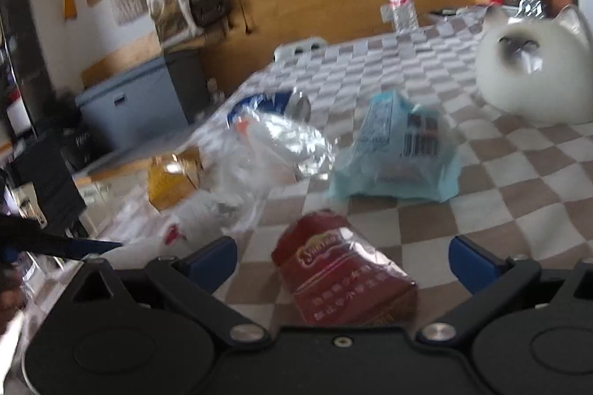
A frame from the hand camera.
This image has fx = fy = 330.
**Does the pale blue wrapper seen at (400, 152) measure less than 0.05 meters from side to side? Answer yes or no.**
no

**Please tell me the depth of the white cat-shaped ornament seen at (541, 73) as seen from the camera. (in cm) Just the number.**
27.3

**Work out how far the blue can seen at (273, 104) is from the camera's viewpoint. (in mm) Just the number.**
368

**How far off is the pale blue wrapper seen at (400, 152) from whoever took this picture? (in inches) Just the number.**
9.7

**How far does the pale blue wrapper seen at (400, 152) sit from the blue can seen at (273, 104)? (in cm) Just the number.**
18.3

